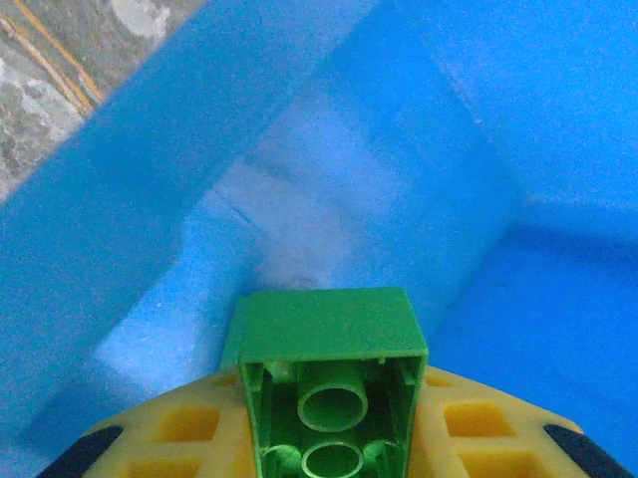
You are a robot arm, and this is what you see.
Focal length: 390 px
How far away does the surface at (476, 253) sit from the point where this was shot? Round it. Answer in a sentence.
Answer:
The distance between the lens and the surface at (476, 253) is 19cm.
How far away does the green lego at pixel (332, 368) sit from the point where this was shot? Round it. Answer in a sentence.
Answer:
The distance between the lens and the green lego at pixel (332, 368) is 7cm.
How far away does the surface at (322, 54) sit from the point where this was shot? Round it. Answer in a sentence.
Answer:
The distance between the lens and the surface at (322, 54) is 14cm.
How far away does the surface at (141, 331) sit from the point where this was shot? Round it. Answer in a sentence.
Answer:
The distance between the lens and the surface at (141, 331) is 13cm.
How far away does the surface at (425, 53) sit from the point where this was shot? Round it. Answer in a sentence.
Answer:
The distance between the lens and the surface at (425, 53) is 15cm.
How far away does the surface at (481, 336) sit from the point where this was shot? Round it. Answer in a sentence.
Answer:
The distance between the lens and the surface at (481, 336) is 17cm.
